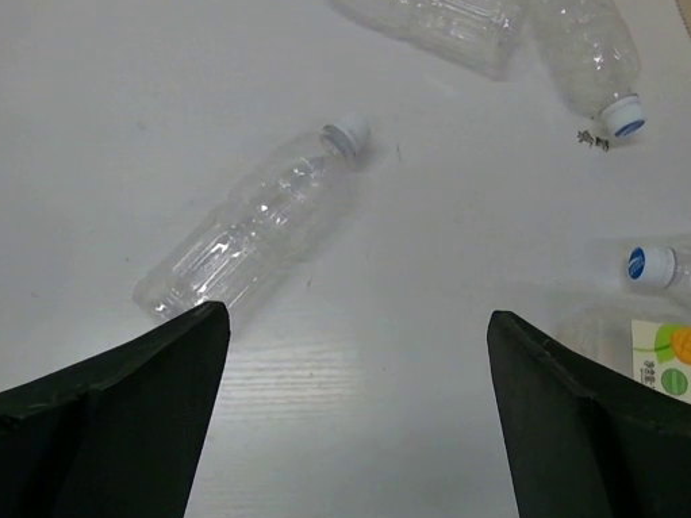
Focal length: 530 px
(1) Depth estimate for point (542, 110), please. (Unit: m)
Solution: Approx. 0.458 m.
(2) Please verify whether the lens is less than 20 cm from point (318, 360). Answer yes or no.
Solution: No.
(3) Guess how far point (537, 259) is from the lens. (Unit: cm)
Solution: Approx. 42.0 cm.
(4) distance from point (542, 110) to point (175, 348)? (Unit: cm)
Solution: Approx. 42.9 cm.
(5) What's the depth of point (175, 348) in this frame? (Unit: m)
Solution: Approx. 0.116 m.
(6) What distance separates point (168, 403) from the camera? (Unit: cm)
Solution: Approx. 11.2 cm.
